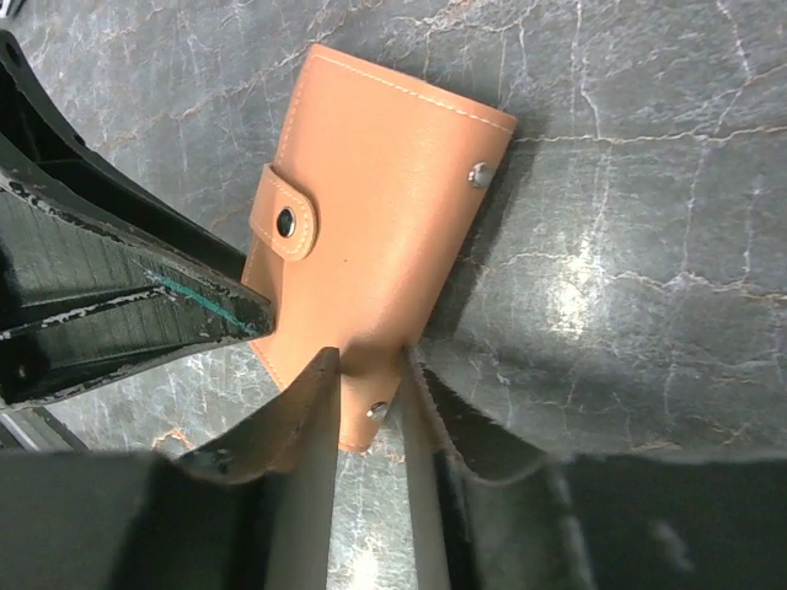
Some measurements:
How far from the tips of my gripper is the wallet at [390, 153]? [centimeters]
About 5.6 cm
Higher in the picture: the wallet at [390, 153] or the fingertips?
The wallet at [390, 153]
